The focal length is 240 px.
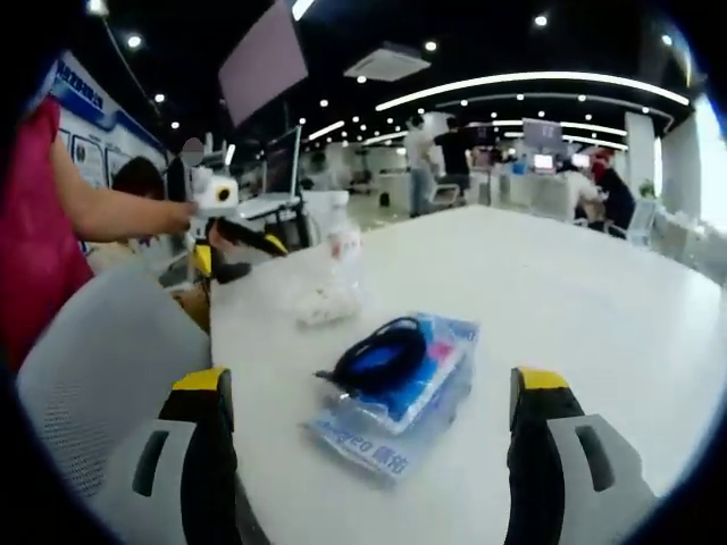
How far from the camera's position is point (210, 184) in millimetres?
303

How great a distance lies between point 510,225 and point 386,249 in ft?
1.632

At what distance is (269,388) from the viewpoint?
239 millimetres

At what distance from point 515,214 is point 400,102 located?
15.797 feet

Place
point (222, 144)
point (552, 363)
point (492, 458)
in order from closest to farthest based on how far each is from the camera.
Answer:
point (492, 458) < point (552, 363) < point (222, 144)

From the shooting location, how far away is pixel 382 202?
509.9 cm

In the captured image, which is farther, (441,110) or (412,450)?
(441,110)

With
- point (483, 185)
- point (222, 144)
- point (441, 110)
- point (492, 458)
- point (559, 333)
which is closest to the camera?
point (492, 458)

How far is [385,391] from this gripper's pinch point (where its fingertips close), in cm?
8.4

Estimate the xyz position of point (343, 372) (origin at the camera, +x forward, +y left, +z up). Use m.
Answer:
(0.213, 0.023, -0.099)

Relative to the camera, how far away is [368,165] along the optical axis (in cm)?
492.6

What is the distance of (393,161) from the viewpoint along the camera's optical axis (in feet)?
16.066

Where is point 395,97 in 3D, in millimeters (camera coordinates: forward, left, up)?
(4146, -583, 3619)

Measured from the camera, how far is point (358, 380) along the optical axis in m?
0.199

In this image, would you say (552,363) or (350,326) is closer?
(552,363)

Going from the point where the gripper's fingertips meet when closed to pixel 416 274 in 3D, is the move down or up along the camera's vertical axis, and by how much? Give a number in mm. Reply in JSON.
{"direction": "up", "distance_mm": 44}

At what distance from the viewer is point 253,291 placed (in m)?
0.478

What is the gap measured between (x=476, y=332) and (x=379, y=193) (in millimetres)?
5119

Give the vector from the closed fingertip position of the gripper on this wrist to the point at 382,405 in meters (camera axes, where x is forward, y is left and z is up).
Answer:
(0.055, -0.001, -0.063)

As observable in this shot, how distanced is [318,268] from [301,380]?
0.335 metres

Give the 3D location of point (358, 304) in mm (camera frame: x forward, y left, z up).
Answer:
(350, 14, -53)

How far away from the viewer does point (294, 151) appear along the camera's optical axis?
2.219 feet

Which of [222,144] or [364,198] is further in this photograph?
[364,198]

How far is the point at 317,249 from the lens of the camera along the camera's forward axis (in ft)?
2.271

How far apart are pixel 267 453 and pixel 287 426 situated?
0.038 m

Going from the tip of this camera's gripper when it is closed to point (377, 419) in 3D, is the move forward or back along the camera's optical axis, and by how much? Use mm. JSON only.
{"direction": "forward", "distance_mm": 43}

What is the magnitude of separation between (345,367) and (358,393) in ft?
0.208
